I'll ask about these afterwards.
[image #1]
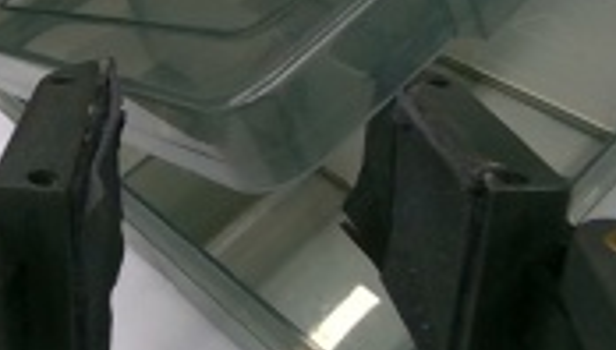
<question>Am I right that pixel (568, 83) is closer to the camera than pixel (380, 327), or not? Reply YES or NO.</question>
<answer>NO.</answer>
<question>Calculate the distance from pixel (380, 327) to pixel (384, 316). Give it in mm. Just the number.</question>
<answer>3</answer>
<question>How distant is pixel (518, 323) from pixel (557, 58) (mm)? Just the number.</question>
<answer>143</answer>
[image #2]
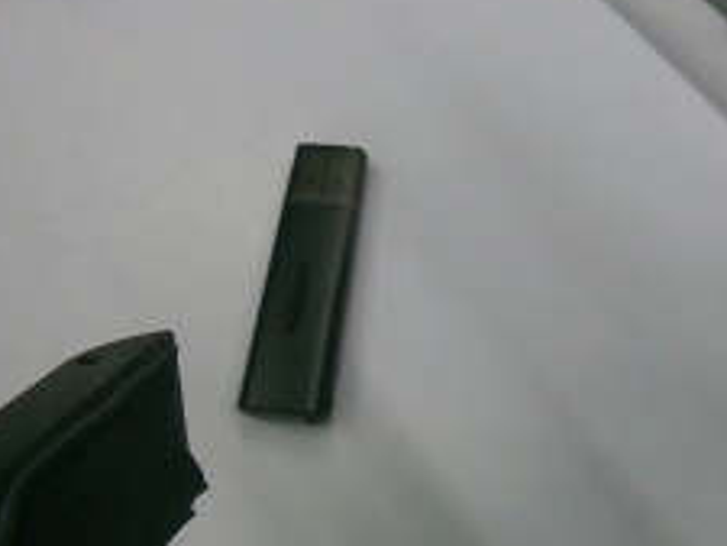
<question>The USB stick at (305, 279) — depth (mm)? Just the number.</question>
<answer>147</answer>
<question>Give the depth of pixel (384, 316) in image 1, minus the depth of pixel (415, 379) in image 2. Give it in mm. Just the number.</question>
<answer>25</answer>
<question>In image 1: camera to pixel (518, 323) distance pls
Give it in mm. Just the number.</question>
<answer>83</answer>
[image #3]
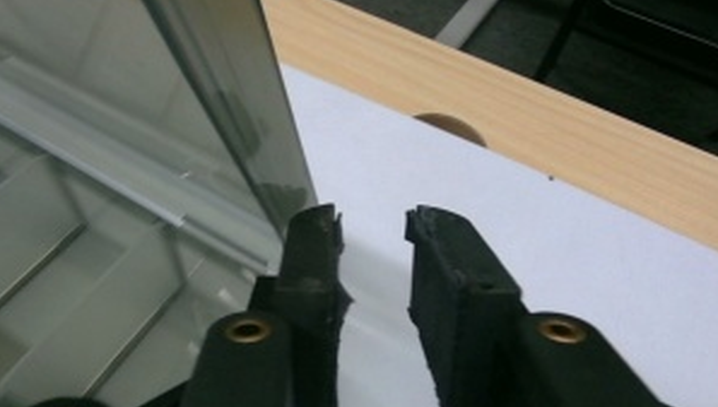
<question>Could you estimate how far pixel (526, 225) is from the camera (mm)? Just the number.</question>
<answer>226</answer>
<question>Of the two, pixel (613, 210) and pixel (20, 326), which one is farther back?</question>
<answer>pixel (613, 210)</answer>
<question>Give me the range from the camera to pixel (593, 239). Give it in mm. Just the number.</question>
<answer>226</answer>
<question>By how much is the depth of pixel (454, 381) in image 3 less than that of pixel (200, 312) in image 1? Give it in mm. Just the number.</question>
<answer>96</answer>
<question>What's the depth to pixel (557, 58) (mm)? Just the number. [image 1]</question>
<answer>211</answer>
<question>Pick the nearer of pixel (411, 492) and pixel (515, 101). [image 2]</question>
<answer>pixel (411, 492)</answer>
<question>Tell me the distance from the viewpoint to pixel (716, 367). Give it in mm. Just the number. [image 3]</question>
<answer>197</answer>
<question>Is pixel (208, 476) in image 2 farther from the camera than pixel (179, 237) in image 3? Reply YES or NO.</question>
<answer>NO.</answer>
